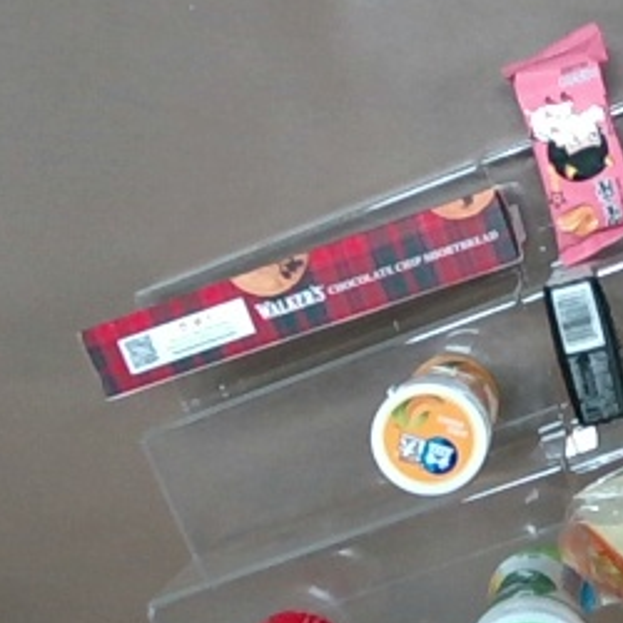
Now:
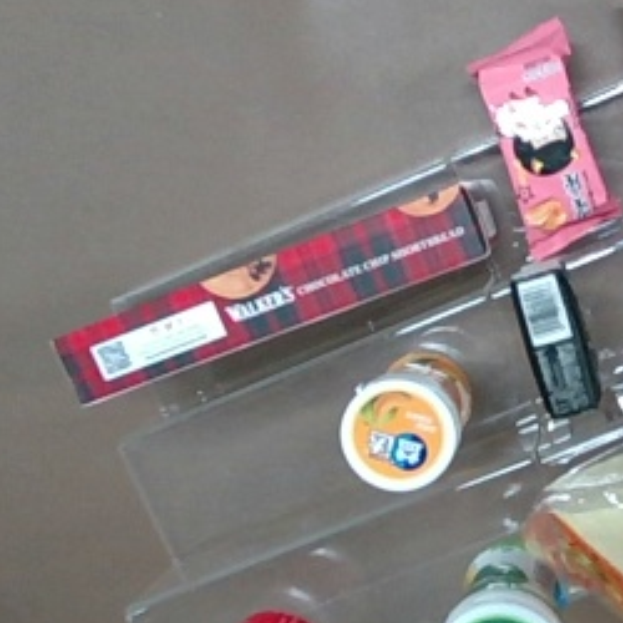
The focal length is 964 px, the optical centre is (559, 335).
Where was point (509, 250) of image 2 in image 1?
[537, 254]
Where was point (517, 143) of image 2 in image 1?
[551, 148]
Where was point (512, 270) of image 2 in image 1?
[541, 275]
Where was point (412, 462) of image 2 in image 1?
[442, 466]
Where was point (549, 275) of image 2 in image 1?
[584, 282]
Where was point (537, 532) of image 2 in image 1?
[569, 541]
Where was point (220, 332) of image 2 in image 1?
[249, 329]
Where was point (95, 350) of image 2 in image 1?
[123, 343]
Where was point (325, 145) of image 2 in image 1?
[354, 143]
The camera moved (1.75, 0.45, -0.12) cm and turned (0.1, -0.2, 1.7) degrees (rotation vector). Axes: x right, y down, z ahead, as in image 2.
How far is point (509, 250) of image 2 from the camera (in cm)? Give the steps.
In image 1: (537, 254)
Lens distortion: small
Corrected for the turn = (537, 254) rotated by (-0.1, 0.2, -1.7) degrees = (538, 256)
Shift in x = 538 - 509 = 29 px
Pixels from centre = 538 - 559 = -21 px
Depth = (focal length * move right - pixels from centre * move ahead) / shift = (964 * 1.75 - (-21) * (-0.12)) / 29 = (1687 - 2.52) / 29 = 1684.48 / 29 = 58.1 cm
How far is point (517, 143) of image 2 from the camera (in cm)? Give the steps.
In image 1: (551, 148)
Lens distortion: small
Corrected for the turn = (551, 148) rotated by (-0.1, 0.2, -1.7) degrees = (549, 150)
Shift in x = 549 - 517 = 32 px
Pixels from centre = 549 - 559 = -10 px
Depth = (focal length * move right - pixels from centre * move ahead) / shift = (964 * 1.75 - (-10) * (-0.12)) / 32 = (1687 - 1.2) / 32 = 1685.8 / 32 = 52.7 cm
